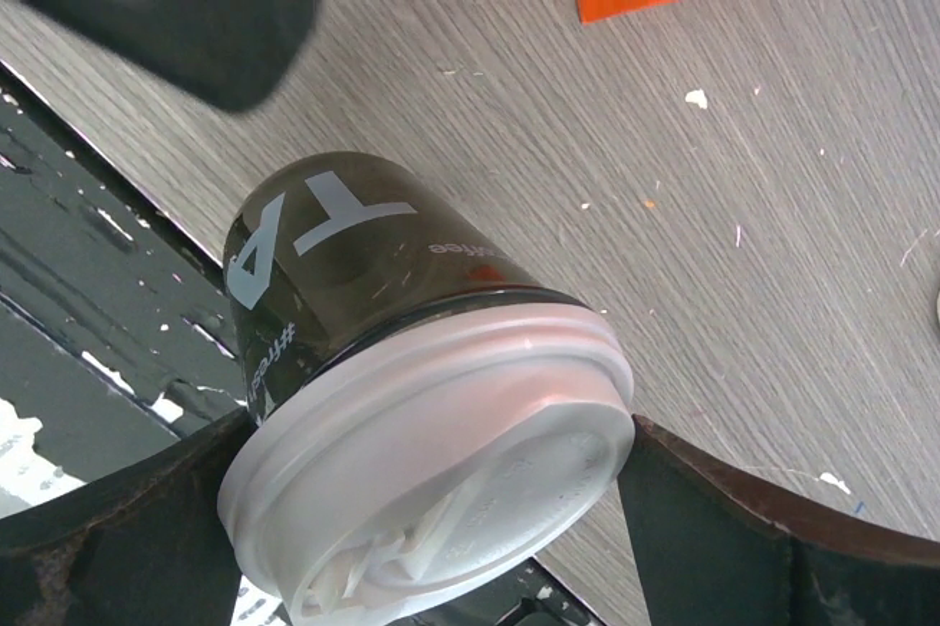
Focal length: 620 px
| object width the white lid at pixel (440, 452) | 79 mm. |
